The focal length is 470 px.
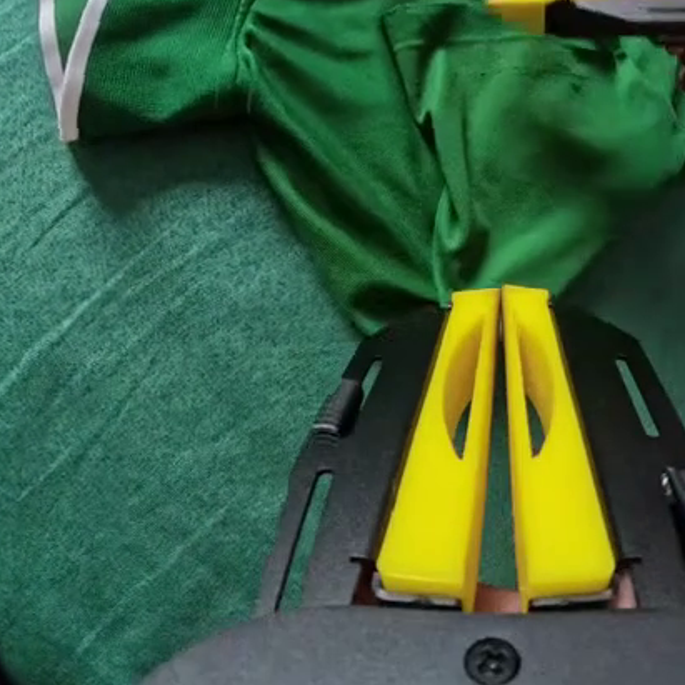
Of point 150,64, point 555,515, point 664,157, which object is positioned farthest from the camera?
point 664,157

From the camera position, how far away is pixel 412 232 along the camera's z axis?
0.238 meters

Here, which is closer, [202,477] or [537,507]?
[537,507]

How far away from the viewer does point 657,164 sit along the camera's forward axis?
10.58 inches

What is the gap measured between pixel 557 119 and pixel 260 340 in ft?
0.732

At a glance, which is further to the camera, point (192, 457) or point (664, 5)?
point (192, 457)

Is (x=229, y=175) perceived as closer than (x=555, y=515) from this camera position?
No

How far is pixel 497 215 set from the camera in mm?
245

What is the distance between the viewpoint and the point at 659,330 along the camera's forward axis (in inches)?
10.95

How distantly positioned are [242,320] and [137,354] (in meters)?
0.054

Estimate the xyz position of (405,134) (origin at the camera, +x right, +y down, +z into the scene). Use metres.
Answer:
(0.029, -0.111, 0.236)

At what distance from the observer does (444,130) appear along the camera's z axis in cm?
23.2

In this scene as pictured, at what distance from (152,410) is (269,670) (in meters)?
0.190

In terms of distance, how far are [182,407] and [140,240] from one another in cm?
8.0

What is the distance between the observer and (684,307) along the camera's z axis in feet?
0.931

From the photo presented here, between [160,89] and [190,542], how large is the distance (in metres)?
0.212

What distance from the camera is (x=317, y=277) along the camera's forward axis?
236 mm

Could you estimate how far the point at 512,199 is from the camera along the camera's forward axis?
0.812 feet

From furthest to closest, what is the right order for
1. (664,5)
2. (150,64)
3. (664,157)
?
(664,157) → (150,64) → (664,5)

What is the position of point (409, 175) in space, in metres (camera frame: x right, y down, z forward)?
(0.032, -0.087, 0.237)

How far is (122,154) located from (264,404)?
0.140 metres

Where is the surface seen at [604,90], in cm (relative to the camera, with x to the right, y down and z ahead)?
(17.6, -18.3, 26.7)

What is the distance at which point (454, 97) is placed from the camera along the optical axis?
0.237 metres
